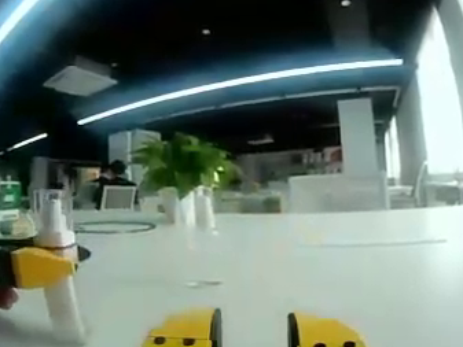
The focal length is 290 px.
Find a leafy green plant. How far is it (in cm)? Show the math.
Position in the image: (184, 163)
Endpoints: (146, 174), (224, 151)
Span in pixels = √((224 - 146)² + (174 - 151)²) = 81 px
Actual span ≈ 27.3 cm
Depth = focal length × actual span / span in pixels = 290 × 27.3 / 81 = 97.7 cm
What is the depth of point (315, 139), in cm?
492.1
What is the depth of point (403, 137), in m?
4.752
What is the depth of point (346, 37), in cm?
314.4
